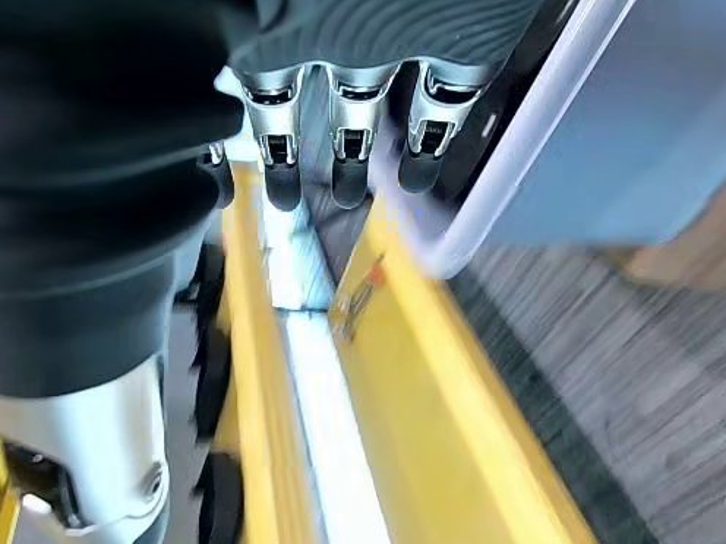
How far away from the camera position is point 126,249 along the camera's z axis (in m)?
0.059

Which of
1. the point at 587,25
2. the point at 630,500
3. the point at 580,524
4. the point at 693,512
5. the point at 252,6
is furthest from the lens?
the point at 630,500

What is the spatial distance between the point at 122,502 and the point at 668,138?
1.429 feet

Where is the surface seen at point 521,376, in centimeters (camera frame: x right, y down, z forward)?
(28.9, 19.2, 87.4)

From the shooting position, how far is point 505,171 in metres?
0.334

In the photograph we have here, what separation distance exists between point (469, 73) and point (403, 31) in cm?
2.9

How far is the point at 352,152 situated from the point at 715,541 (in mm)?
719

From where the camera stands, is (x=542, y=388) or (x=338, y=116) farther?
(x=542, y=388)

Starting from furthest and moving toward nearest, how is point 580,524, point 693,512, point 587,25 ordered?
point 693,512 → point 580,524 → point 587,25

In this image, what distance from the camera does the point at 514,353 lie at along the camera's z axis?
0.893 meters

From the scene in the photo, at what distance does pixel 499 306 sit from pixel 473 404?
11.26 inches

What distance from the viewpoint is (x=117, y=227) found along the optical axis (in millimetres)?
58

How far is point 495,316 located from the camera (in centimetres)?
94.2

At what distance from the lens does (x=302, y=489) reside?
0.464m

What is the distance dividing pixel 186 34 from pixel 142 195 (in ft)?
0.068

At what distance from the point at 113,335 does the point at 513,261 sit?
90.8cm

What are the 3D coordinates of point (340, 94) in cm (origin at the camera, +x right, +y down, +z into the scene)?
(-0.7, -5.5, 14.5)

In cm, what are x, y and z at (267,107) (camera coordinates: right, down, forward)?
(-3.0, -5.1, 14.2)

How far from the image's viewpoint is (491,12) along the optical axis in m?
0.083

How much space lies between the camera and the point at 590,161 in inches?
14.31

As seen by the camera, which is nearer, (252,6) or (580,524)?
(252,6)

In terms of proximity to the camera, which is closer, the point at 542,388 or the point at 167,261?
the point at 167,261

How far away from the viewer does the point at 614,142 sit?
36.0 centimetres
